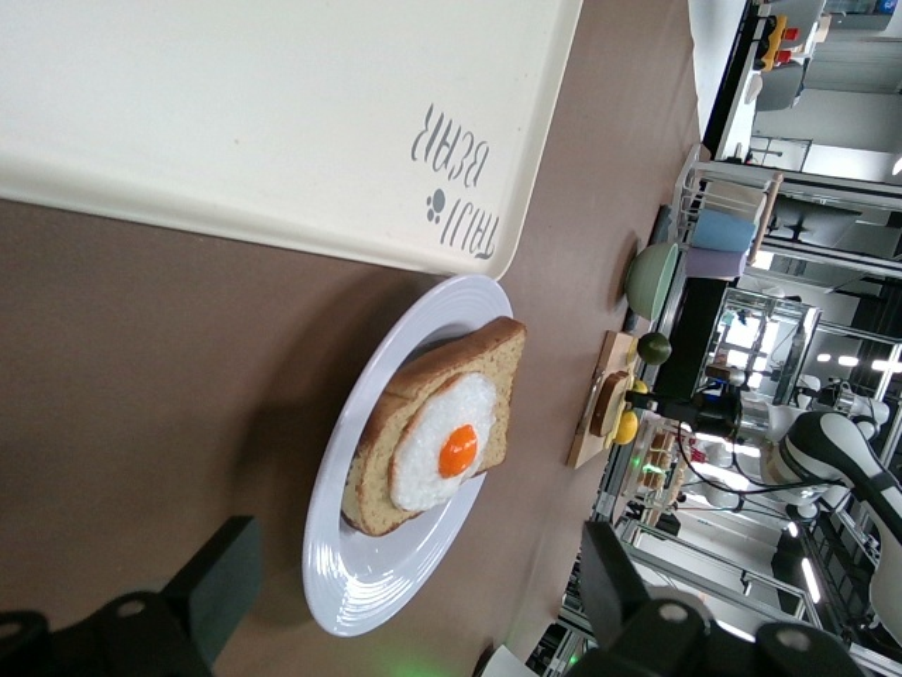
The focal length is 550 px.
Would you say the fried egg or the tray at (361, 130) is farther from the gripper's fingertips?
Answer:
the tray
Should the plate at (361, 577) be moved right in order to line up with the stationary gripper? Yes or no?
Answer:
yes
up or down in the image to move the gripper away from the plate at (361, 577)?
Answer:
up
